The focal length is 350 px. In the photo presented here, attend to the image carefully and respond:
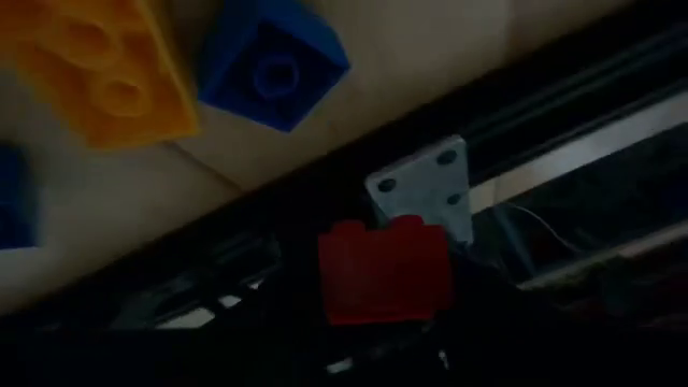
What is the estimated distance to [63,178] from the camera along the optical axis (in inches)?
5.14

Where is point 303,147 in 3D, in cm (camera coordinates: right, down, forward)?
(-2.0, -2.2, 16.1)

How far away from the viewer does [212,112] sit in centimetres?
12.7

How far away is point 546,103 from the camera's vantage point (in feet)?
0.530

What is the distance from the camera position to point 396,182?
172 millimetres

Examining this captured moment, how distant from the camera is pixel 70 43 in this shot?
0.245 feet

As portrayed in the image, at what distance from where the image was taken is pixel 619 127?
9.72 inches

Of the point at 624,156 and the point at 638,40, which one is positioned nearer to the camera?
the point at 638,40

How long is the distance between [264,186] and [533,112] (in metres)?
0.135

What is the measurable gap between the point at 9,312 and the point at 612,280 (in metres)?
3.471

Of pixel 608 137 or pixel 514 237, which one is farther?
pixel 514 237

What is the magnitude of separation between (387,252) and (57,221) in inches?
5.86

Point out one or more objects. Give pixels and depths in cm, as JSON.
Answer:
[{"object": "yellow-orange studded brick", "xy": [103, 66], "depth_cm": 7.7}, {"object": "small blue one-stud brick", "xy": [275, 59], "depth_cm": 9.5}, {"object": "metal bracket", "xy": [420, 194], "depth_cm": 19.2}, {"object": "small red studded brick", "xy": [385, 269], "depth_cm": 8.5}]

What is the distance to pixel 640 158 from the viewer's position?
2769 mm

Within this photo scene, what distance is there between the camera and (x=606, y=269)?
2.695 metres

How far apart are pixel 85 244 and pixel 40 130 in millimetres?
81

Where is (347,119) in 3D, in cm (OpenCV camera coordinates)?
(0.0, -3.3, 15.3)

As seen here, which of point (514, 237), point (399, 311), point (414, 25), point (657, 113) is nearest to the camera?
point (399, 311)
